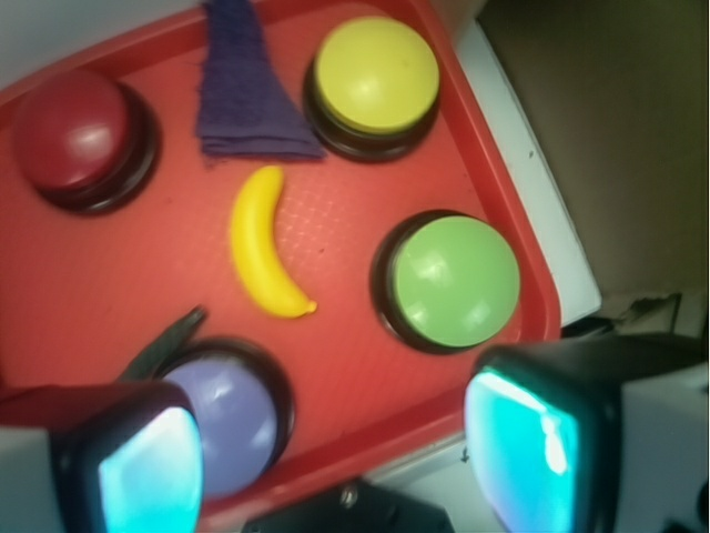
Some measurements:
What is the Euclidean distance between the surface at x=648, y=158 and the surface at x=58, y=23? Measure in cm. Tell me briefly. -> Somewhere around 35.5 cm.
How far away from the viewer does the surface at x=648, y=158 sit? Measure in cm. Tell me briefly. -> It's roughly 18.1 cm from the lens.
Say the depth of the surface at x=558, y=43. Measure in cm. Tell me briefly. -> I'd estimate 20.3 cm.
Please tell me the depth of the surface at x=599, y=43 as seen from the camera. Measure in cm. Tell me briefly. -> That's 18.0 cm.
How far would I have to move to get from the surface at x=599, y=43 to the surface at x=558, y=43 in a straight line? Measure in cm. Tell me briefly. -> My estimate is 2.8 cm.
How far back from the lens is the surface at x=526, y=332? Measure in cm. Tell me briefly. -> Somewhere near 22.8 cm.
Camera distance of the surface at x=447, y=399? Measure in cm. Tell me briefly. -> The camera is 22.0 cm from the surface at x=447, y=399.
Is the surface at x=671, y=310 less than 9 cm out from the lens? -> No.
